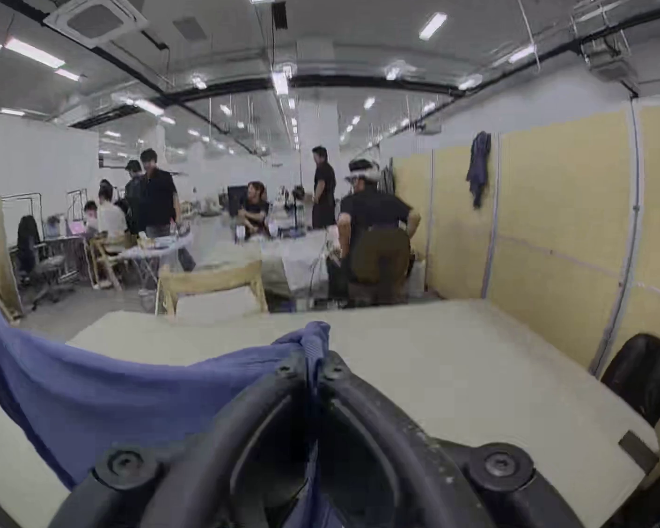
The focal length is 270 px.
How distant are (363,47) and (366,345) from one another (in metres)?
8.133

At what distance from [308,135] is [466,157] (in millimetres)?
5489

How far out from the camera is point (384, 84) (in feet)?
18.206

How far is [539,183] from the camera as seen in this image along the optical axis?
43.66 inches

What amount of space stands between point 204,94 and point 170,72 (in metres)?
1.698

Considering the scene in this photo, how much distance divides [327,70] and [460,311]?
6.960 meters

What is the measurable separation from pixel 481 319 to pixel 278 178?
7539mm

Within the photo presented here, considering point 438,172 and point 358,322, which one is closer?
point 358,322

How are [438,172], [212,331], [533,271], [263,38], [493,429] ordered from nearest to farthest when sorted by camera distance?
[493,429] → [212,331] → [533,271] → [438,172] → [263,38]

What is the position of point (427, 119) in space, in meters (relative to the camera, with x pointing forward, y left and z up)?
(7.564, -3.288, 4.726)

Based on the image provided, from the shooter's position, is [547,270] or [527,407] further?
[547,270]

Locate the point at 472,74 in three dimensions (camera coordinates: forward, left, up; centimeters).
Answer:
(615.1, -462.3, 584.4)

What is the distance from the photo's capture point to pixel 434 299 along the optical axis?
7.773ft

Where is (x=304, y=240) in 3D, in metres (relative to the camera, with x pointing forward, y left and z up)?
(2.854, 0.271, 0.254)

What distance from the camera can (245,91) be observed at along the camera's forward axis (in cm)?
531.8

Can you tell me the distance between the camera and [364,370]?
0.816 m

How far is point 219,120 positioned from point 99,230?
603.7 centimetres

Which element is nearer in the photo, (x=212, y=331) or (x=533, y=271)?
(x=212, y=331)

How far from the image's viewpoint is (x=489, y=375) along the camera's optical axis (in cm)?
70.5

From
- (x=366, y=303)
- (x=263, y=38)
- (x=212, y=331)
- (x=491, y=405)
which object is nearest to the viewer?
(x=491, y=405)

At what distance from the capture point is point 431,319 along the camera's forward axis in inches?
43.80

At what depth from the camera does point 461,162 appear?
186.3 centimetres

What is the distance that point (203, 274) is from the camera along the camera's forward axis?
1103mm
